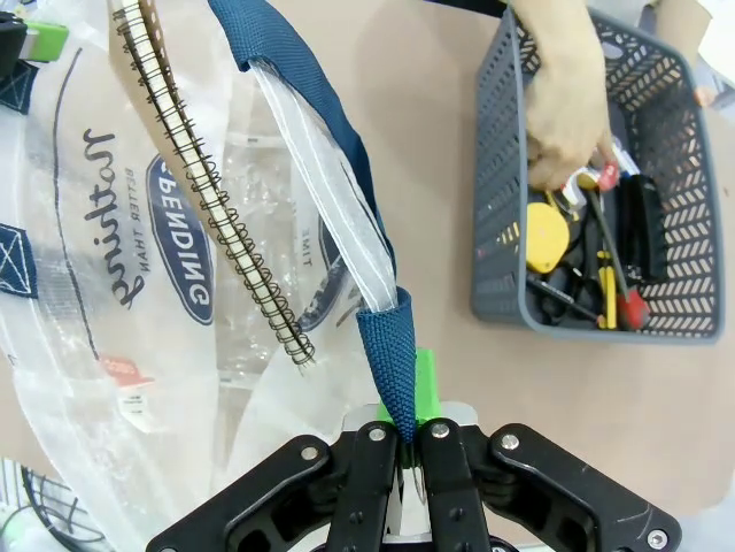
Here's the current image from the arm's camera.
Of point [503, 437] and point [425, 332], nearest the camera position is point [503, 437].
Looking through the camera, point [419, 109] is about thirty-nine centimetres away.
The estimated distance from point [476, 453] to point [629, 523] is four centimetres.
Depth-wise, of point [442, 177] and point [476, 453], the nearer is point [476, 453].
